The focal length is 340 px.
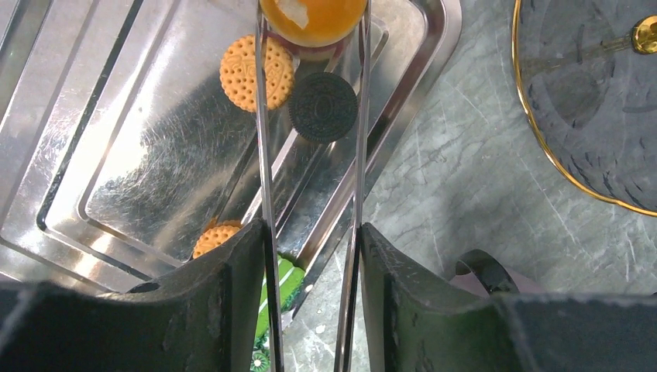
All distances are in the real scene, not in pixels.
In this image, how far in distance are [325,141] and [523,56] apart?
0.497ft

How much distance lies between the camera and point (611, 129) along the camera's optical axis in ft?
0.797

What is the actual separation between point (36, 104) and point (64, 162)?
4.1 cm

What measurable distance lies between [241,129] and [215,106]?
23mm

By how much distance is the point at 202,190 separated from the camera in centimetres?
23.9

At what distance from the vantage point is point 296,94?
21.8 centimetres

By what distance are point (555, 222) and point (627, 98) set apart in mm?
102

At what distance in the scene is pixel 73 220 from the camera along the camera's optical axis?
0.782 feet

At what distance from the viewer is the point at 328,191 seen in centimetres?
24.3

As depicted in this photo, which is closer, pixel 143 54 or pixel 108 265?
pixel 143 54

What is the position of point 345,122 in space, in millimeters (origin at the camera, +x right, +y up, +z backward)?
(12, 43, -222)

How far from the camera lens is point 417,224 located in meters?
0.252

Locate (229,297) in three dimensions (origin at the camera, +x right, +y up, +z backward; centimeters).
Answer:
(-2.6, -2.9, -8.8)

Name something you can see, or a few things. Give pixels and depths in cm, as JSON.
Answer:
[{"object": "orange doughnut", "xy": [312, 17], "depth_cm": 17.9}, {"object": "silver tray", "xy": [116, 156], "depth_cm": 23.2}, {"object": "dark plate", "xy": [589, 94], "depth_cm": 23.8}, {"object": "counter", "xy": [465, 179], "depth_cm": 24.7}, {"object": "black biscuit", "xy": [323, 108], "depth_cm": 22.0}, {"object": "dotted orange biscuit", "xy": [241, 77], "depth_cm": 21.5}]

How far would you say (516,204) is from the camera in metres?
0.252

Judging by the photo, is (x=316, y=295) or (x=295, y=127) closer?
(x=295, y=127)

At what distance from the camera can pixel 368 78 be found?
229mm
